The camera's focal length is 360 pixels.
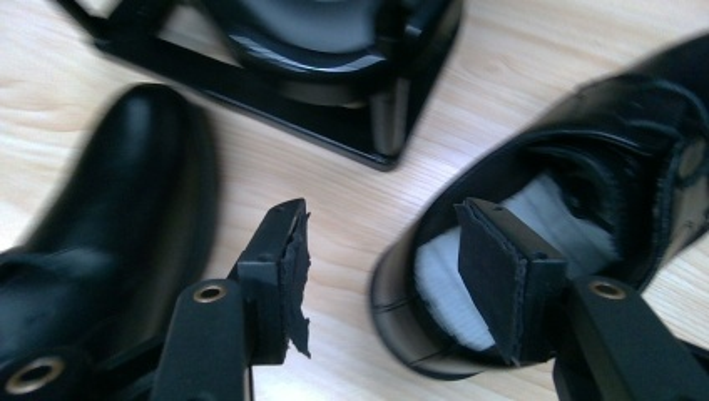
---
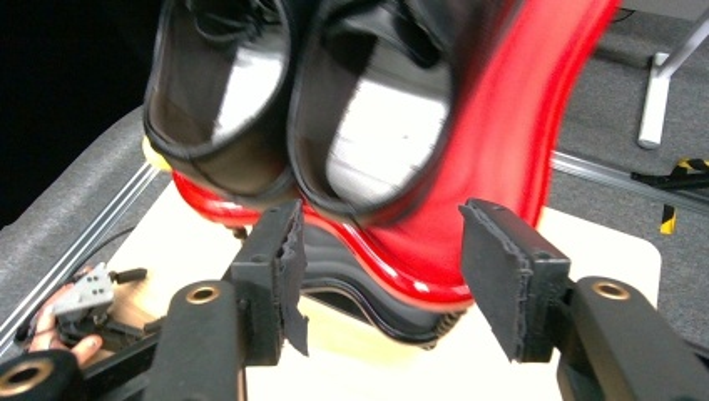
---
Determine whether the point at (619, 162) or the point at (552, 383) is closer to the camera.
point at (552, 383)
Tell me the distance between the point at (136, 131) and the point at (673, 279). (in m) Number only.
1.896
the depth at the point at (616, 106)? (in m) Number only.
1.374
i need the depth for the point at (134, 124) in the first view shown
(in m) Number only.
0.220
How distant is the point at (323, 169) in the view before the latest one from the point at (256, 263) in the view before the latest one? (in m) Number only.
0.178
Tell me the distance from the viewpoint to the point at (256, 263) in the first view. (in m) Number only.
0.071
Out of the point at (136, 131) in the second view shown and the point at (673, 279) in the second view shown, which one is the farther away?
point at (136, 131) in the second view shown
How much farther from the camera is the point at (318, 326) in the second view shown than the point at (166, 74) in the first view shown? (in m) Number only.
0.259
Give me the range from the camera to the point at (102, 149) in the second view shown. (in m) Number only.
1.394
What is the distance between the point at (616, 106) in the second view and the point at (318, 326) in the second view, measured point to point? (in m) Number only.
1.454
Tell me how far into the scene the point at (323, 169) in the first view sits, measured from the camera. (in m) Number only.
0.246
